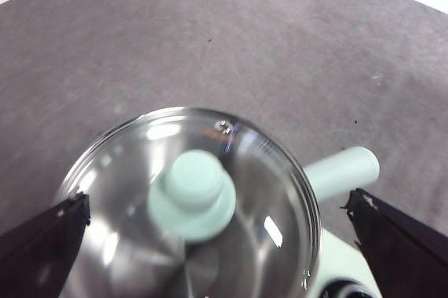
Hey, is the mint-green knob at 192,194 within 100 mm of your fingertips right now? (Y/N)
Y.

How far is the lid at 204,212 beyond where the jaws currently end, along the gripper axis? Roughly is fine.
About 55 mm.

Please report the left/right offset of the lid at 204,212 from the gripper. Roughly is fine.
Left: 9 mm.

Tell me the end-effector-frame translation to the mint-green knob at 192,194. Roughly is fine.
Left: 15 mm, then down: 29 mm, then forward: 50 mm.

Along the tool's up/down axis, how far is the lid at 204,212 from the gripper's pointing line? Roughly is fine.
Down: 43 mm.

